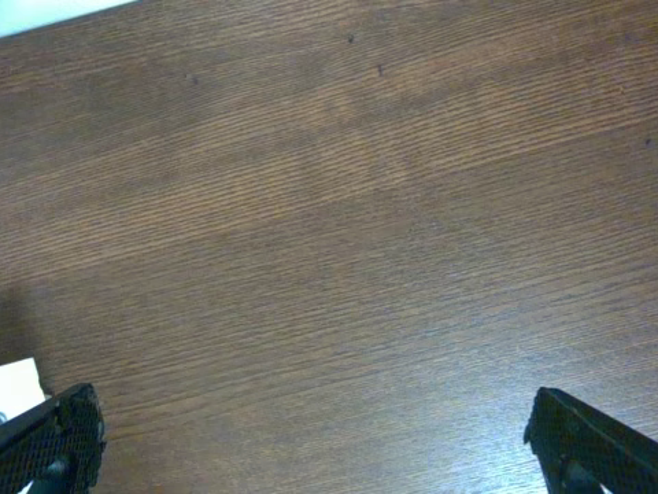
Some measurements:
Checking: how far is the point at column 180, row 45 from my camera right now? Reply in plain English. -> 10.4 in.
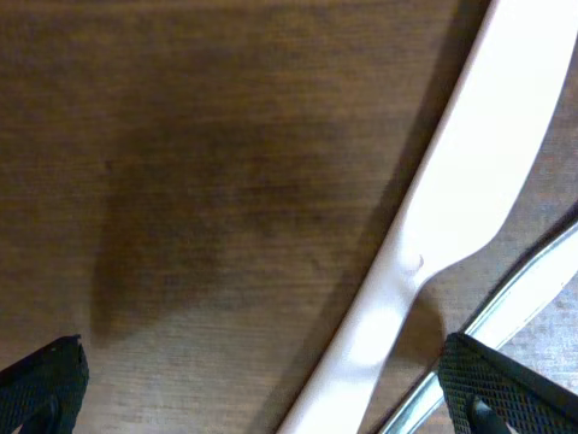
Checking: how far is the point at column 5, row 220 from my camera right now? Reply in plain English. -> 3.7 in.
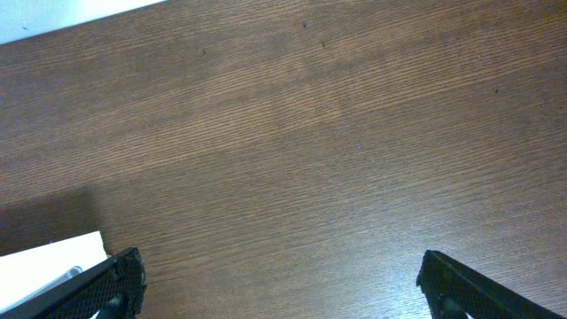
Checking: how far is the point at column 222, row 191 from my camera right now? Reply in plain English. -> 10.4 in.
